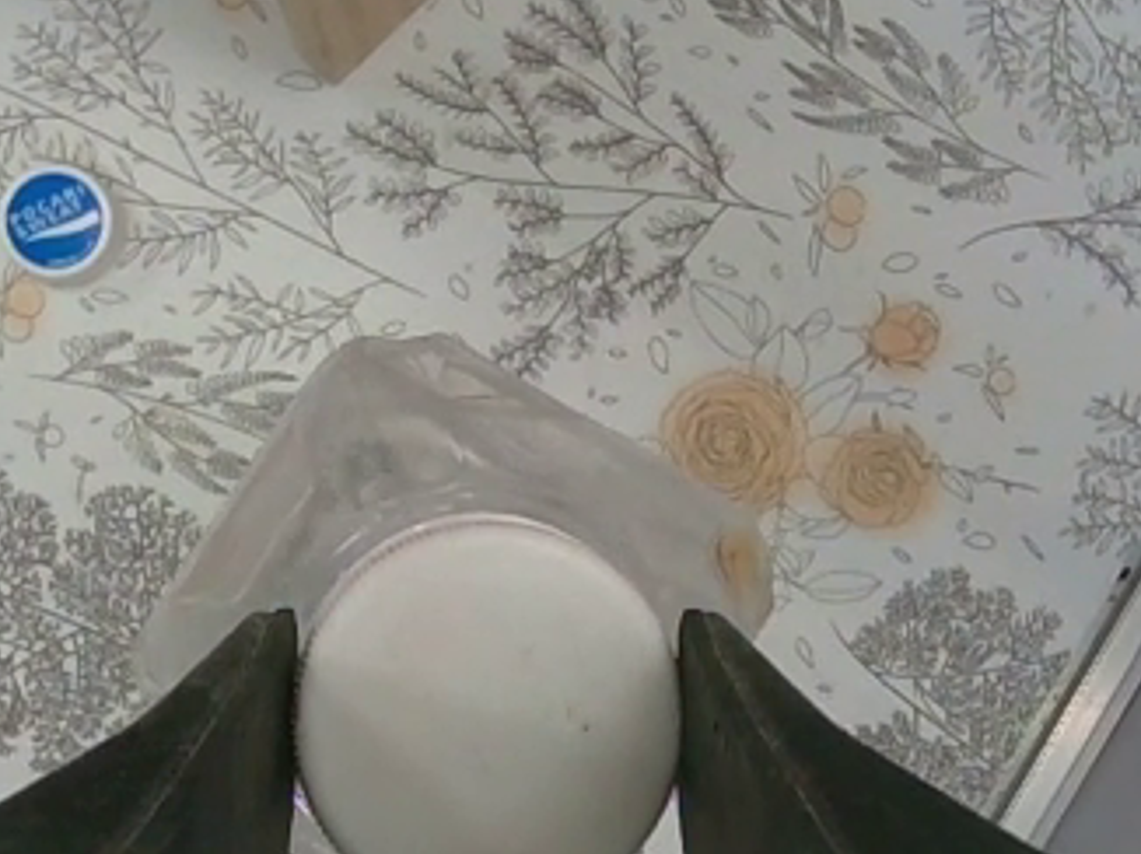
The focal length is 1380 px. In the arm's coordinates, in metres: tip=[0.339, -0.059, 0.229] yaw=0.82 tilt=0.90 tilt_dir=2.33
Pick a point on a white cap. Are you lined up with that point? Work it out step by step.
White cap: pixel (484, 726)
Going straight down, the gripper lands at: (492, 647)
Error right in the picture ≈ -0.002 m
Error up in the picture ≈ -0.007 m
Picture right, in the arm's axes = (cos(yaw), sin(yaw)) = (cos(0.82), sin(0.82)) = (0.682, 0.731)
Picture up, in the arm's axes = (-sin(yaw), cos(yaw)) = (-0.731, 0.682)
Move = error right · picture right + error up · picture up = -0.002 · (0.682, 0.731) + (-0.007) · (-0.731, 0.682) = (0.004, -0.006) m
Goal = tip + move = (0.339, -0.059) + (0.004, -0.006) = (0.343, -0.065) m
Length of the move = √(0.004² + (-0.006)²) = 0.007 m
Lined up (within 0.02 m)? 0.007 < 0.02, so yes
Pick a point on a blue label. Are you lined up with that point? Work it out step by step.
Blue label: pixel (57, 208)
Going straight down, the gripper lands at: (492, 647)
Error right in the picture ≈ -0.099 m
Error up in the picture ≈ 0.091 m
Picture right, in the arm's axes = (cos(yaw), sin(yaw)) = (cos(0.82), sin(0.82)) = (0.682, 0.731)
Picture up, in the arm's axes = (-sin(yaw), cos(yaw)) = (-0.731, 0.682)
Move = error right · picture right + error up · picture up = -0.099 · (0.682, 0.731) + 0.091 · (-0.731, 0.682) = (-0.134, -0.010) m
Goal = tip + move = (0.339, -0.059) + (-0.134, -0.010) = (0.205, -0.069) m
Length of the move = √((-0.134)² + (-0.010)²) = 0.134 m
Lined up (within 0.02 m)? 0.134 ≥ 0.02, so no
